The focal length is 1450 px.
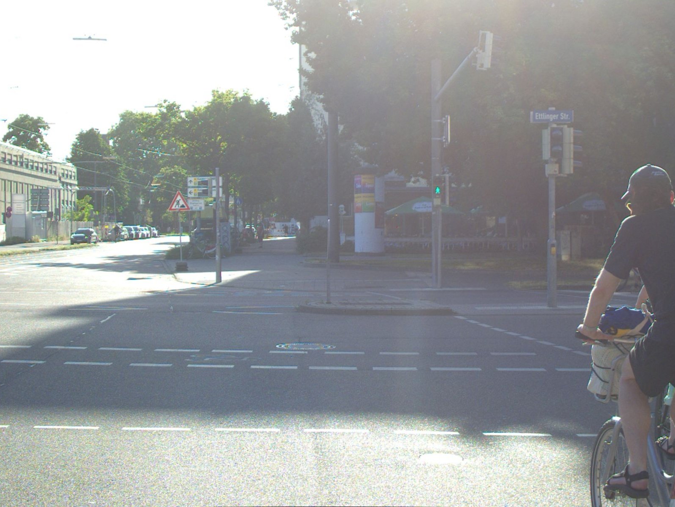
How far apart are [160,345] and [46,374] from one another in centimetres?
366

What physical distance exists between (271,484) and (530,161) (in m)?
36.2

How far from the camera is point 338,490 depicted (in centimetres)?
883

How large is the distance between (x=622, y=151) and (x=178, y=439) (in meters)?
33.7

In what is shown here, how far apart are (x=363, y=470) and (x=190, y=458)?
1241mm

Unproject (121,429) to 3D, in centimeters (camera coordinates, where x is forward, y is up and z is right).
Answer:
(1122, -136, -168)

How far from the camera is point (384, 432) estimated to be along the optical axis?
37.3 feet

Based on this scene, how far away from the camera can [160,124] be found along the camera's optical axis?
7861cm

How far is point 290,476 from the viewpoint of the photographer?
363 inches

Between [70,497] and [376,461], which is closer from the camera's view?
[70,497]

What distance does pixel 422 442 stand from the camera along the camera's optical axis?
1083 centimetres

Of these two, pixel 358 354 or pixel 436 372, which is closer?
pixel 436 372

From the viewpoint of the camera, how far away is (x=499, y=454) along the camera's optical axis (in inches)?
412

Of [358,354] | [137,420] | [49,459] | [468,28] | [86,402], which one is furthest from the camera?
[468,28]

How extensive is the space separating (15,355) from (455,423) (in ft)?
22.9

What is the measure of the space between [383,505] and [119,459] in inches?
88.0

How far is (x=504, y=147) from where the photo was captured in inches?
1847

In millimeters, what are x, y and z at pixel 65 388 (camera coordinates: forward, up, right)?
(13955, -1292, -2630)

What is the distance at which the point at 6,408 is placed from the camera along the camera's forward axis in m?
12.3

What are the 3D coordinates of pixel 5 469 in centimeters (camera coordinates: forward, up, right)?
(940, -140, -217)

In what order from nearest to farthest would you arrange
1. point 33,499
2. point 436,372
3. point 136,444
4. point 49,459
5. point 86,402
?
1. point 33,499
2. point 49,459
3. point 136,444
4. point 86,402
5. point 436,372

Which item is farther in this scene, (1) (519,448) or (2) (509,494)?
(1) (519,448)

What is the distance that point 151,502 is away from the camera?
8291mm
